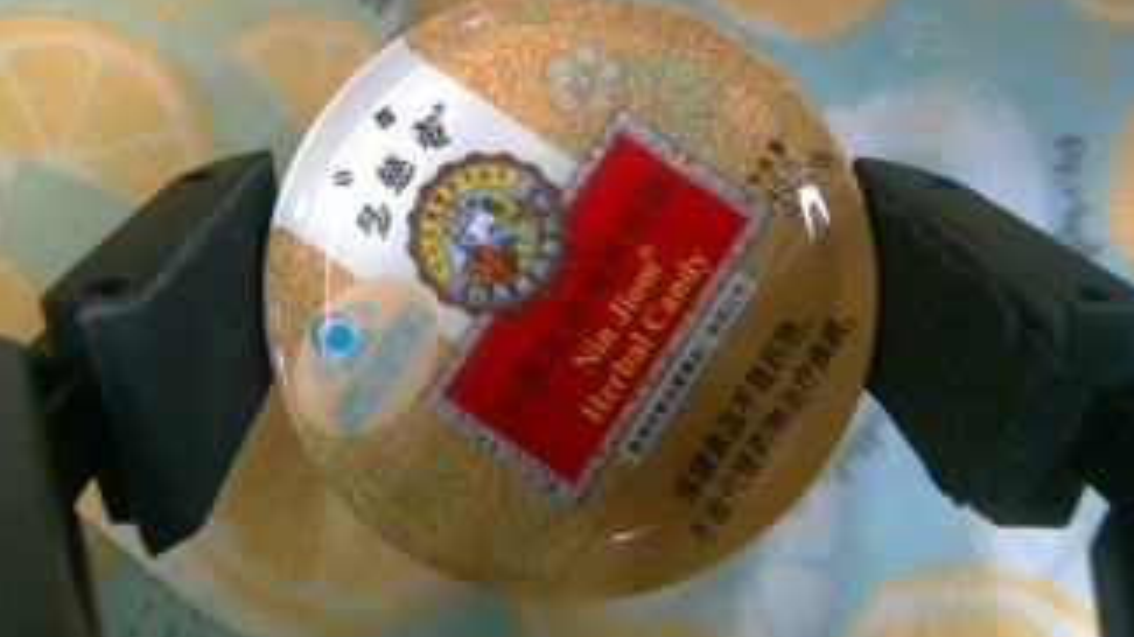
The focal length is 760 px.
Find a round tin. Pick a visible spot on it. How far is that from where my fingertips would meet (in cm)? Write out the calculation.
Where the fingertips would meet: pixel (541, 239), depth: about 10.8 cm
Round tin: pixel (572, 250), depth: about 8.1 cm
Ahead = object depth - fingertip depth = 8.1 - 10.8 = -2.7 cm
Right of the fingertips: about 0.2 cm
Down from the fingertips: about 0.2 cm
Straight-line distance = sqrt(ahead^2 + right^2 + down^2) = sqrt((-2.7)^2 + 0.2^2 + 0.2^2) = 2.7 cm
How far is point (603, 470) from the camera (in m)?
0.083
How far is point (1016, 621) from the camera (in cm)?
11.6
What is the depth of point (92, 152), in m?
0.123
